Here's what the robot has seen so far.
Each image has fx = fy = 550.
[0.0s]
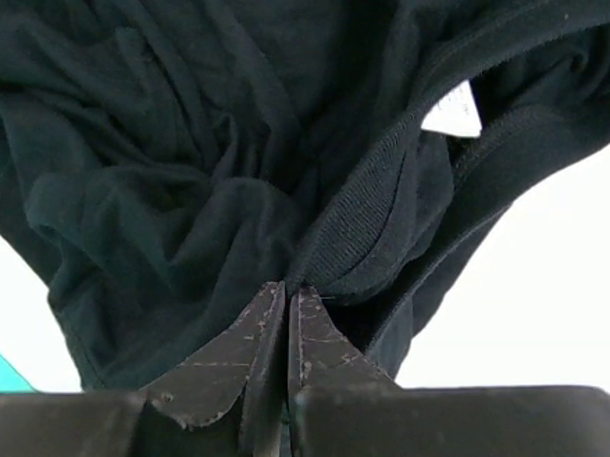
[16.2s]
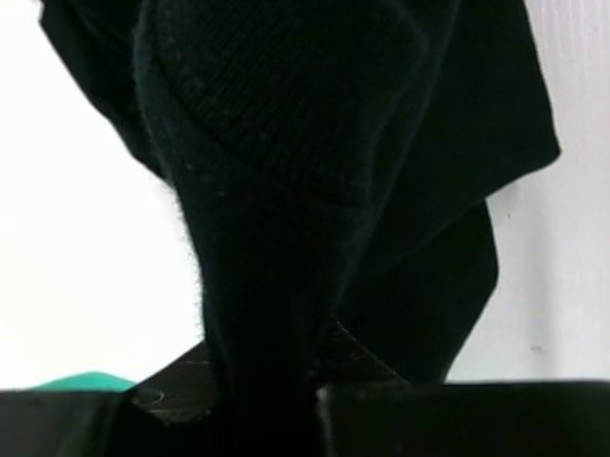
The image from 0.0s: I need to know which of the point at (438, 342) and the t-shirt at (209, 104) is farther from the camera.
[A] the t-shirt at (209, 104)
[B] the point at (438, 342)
[B] the point at (438, 342)
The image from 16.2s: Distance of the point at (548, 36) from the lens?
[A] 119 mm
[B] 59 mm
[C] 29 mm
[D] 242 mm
[D] 242 mm
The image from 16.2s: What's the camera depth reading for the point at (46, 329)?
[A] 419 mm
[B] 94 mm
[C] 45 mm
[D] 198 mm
[A] 419 mm
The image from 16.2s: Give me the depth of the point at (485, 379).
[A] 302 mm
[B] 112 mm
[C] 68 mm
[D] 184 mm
[A] 302 mm
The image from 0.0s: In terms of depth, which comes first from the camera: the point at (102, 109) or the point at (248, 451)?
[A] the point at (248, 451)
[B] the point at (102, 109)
[A] the point at (248, 451)
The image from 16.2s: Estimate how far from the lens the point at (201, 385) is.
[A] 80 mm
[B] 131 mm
[A] 80 mm
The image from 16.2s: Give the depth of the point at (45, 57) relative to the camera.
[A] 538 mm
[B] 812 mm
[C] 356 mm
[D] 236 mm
[C] 356 mm
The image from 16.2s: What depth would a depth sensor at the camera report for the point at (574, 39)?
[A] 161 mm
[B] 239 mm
[B] 239 mm
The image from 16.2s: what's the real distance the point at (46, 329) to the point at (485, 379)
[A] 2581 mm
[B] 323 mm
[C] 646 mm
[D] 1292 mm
[B] 323 mm
